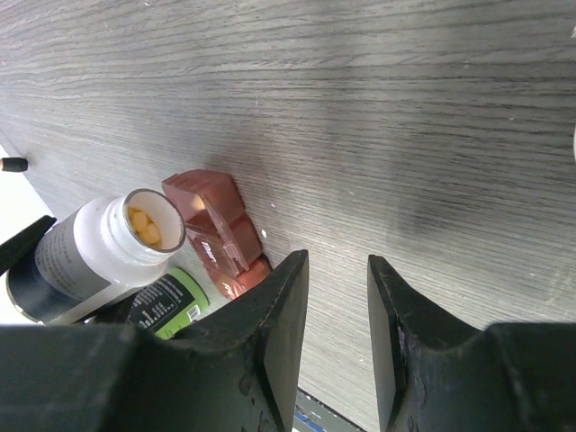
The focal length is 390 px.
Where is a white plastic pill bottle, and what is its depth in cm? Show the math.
Position in the image: (92, 263)
Edges: (12, 301), (177, 211)
Span in the image = sqrt((177 - 12)**2 + (301 - 211)**2) = 188 px
Real span ~ 9.1 cm
Depth = focal length * real span / span in the image = 390 * 9.1 / 188 = 18.9 cm
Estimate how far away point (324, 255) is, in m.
0.193
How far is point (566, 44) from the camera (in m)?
0.083
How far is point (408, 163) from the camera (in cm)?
12.8
